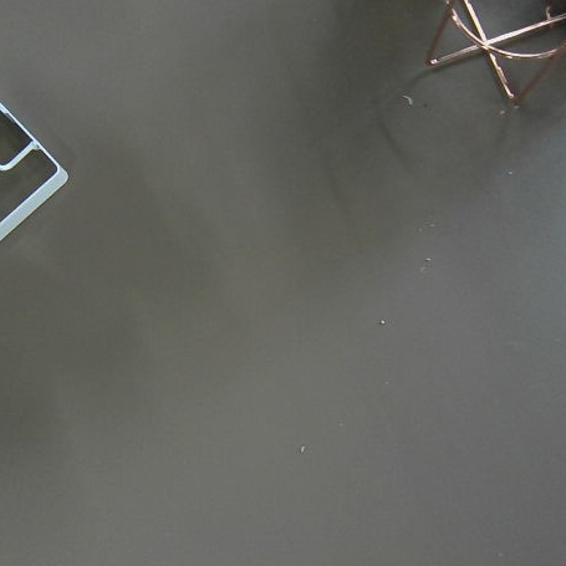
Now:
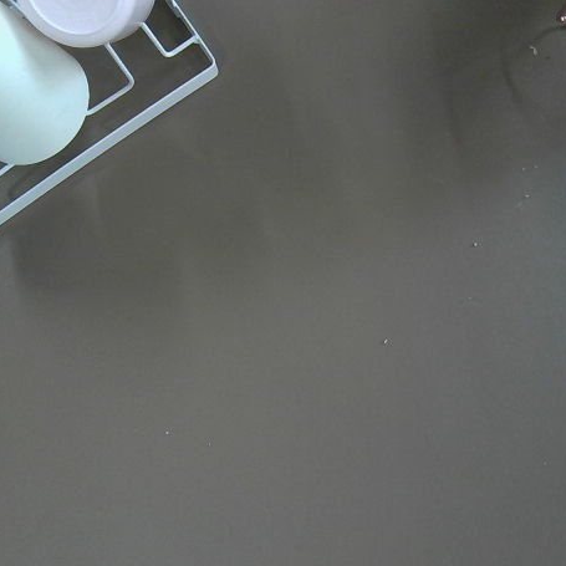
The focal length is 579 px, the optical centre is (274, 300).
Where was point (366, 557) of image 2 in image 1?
out of view
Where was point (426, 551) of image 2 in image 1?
out of view
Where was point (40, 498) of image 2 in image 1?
out of view
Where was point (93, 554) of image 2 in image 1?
out of view
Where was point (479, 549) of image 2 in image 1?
out of view
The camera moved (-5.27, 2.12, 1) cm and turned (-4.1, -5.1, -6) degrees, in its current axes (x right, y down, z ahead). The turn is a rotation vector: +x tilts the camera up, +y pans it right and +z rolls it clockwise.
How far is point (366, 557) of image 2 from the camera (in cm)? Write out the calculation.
In image 1: out of view, so can't triangulate
Depth by eye ≈ 38.4 cm
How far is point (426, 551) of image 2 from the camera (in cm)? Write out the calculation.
In image 1: out of view, so can't triangulate
Depth by eye ≈ 38.1 cm
